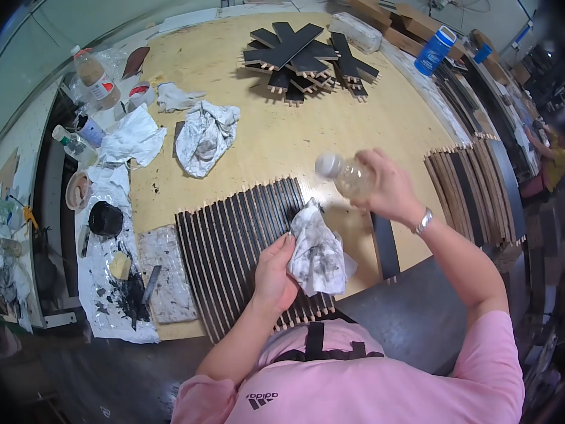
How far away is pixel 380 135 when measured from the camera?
1.920 ft

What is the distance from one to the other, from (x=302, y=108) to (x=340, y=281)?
47.7 centimetres

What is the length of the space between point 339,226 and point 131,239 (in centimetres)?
53.5

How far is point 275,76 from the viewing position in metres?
0.518

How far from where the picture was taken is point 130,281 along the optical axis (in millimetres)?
439

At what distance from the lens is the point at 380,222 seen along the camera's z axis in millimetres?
505

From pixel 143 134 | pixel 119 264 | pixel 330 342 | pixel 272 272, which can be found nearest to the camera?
pixel 272 272

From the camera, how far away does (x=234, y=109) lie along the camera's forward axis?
51.3 cm

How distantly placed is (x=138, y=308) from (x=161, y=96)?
610mm

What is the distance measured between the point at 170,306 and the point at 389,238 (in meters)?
0.527

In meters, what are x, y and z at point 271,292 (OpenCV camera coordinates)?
(-0.016, 0.117, 0.300)

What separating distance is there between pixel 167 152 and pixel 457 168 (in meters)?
0.805

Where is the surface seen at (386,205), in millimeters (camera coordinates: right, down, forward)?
(151, -9, 291)

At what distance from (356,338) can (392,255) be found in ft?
0.735

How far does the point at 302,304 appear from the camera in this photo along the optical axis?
0.405m

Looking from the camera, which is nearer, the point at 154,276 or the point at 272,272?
the point at 272,272

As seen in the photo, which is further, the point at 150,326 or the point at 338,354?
the point at 150,326

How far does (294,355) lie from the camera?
0.342 metres

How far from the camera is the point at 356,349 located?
0.343 m

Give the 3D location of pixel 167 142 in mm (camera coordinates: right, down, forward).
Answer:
(-322, -191, 522)

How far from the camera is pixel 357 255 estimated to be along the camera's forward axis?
493mm

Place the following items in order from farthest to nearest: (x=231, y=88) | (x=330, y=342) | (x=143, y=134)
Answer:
(x=231, y=88), (x=143, y=134), (x=330, y=342)
